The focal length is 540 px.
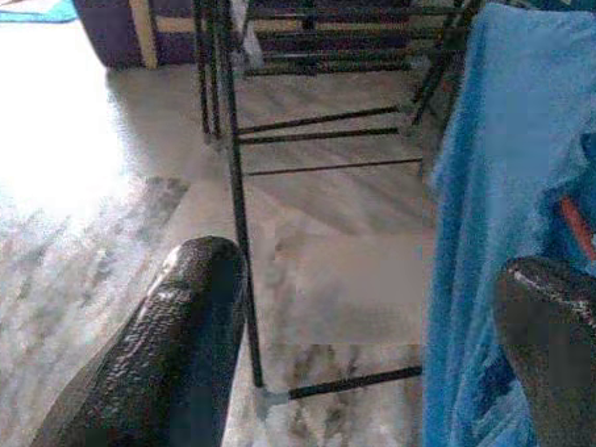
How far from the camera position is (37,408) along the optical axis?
858 millimetres

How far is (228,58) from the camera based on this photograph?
66.1cm

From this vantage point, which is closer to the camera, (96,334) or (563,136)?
(563,136)

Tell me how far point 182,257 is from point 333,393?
2.745 ft

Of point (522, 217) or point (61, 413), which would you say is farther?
point (522, 217)

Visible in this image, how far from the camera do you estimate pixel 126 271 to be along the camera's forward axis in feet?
3.521

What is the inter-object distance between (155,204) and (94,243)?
0.165 metres

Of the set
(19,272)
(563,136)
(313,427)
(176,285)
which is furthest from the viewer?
(19,272)

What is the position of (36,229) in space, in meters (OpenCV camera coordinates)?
(-0.550, 0.013, 1.158)

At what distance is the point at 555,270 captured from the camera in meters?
0.086

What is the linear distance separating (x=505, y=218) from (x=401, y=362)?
2.191 ft

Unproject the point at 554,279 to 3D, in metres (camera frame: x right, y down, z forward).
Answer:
(0.042, 0.009, 0.083)

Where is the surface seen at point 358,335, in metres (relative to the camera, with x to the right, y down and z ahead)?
(0.112, 0.207, 0.961)

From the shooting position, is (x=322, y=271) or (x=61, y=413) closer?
(x=61, y=413)

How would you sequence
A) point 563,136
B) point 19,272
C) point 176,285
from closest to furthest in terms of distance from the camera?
1. point 176,285
2. point 563,136
3. point 19,272

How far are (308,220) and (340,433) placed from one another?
50.0 centimetres

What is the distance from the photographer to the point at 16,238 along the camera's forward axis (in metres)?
1.137

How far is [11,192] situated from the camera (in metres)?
1.248

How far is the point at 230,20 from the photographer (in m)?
0.660

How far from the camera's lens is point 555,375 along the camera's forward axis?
2.98 inches

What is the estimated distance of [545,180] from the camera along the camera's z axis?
26.6cm

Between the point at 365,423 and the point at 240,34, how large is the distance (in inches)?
24.05

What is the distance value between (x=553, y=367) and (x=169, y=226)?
1140 mm
